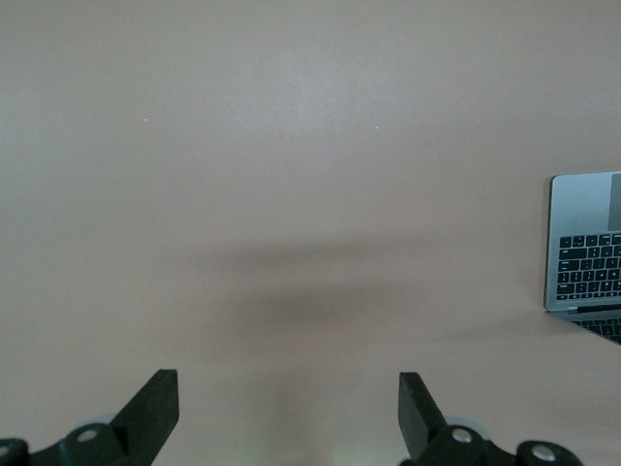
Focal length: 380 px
what depth is point (x=117, y=293) at
Answer in m. A rough figure will do. Reply in plain English. Answer: About 0.58 m.
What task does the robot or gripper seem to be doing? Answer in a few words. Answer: Unclear; open gripper over a mostly bare surface
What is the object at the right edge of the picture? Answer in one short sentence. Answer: It is a silver laptop with black keys, partly out of view.
Depth estimate for the laptop at (x=588, y=243), please. Answer in m. A rough figure will do. Reply in plain English. Answer: Looks like 0.56 m.
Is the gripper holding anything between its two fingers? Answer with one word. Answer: No
